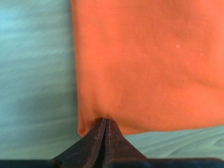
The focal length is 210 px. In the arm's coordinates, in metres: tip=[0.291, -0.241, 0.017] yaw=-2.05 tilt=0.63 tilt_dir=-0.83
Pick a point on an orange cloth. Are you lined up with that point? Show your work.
Orange cloth: pixel (176, 51)
Where the gripper would land, going straight down: (105, 121)
Error right in the image ~ 0.053 m
Error up in the image ~ 0.050 m
Image right, in the arm's axes = (cos(yaw), sin(yaw)) = (cos(-2.05), sin(-2.05)) = (-0.461, -0.887)
Image up, in the arm's axes = (-sin(yaw), cos(yaw)) = (0.887, -0.461)
Move = error right * image right + error up * image up = 0.053 * (-0.461, -0.887) + 0.050 * (0.887, -0.461) = (0.020, -0.070) m
Target = tip + move = (0.291, -0.241) + (0.020, -0.070) = (0.311, -0.311) m
Distance to move = sqrt(0.020**2 + (-0.070)**2) = 0.073 m
Lined up (within 0.02 m)? 0.073 >= 0.02, so no
